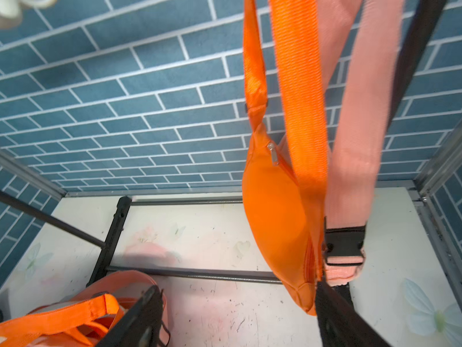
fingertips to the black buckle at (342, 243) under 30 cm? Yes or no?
Yes
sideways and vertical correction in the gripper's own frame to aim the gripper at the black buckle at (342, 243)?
Right by 12.5 cm and down by 7.5 cm
